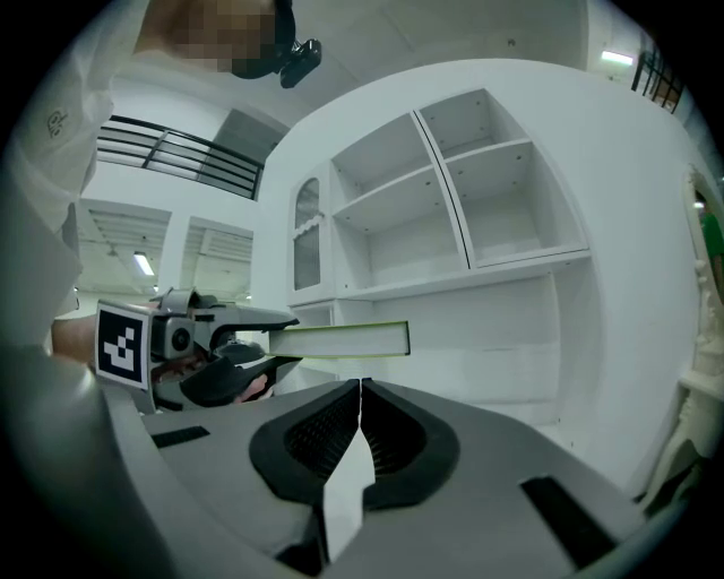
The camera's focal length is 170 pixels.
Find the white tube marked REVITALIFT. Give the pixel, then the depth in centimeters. no white tube marked REVITALIFT in view
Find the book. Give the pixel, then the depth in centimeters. 341,339, 15.0cm
